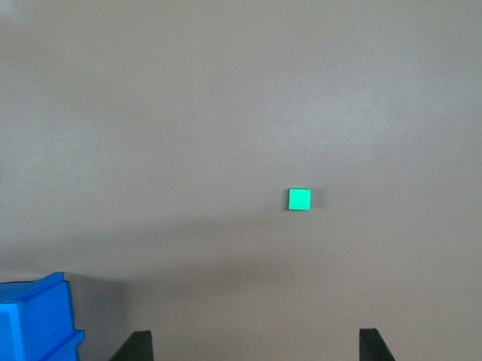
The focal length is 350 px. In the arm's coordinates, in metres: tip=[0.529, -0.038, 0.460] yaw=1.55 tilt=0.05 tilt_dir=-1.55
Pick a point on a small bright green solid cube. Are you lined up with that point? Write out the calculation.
Small bright green solid cube: at (299, 201)
Where the gripper would land: (283, 209)
Error right in the image: about 0.027 m
Error up in the image: about 0.019 m
Image right, in the arm's axes = (cos(yaw), sin(yaw)) = (cos(1.55), sin(1.55)) = (0.021, 1.000)
Image up, in the arm's axes = (-sin(yaw), cos(yaw)) = (-1.000, 0.021)
Move = error right * image right + error up * image up = 0.027 * (0.021, 1.000) + 0.019 * (-1.000, 0.021) = (-0.018, 0.027) m
New position = tip + move = (0.529, -0.038) + (-0.018, 0.027) = (0.511, -0.011) m
Length of the move = sqrt((-0.018)^2 + 0.027^2) = 0.032 m
Lined up (within 0.02 m)? 0.032 >= 0.02, so no
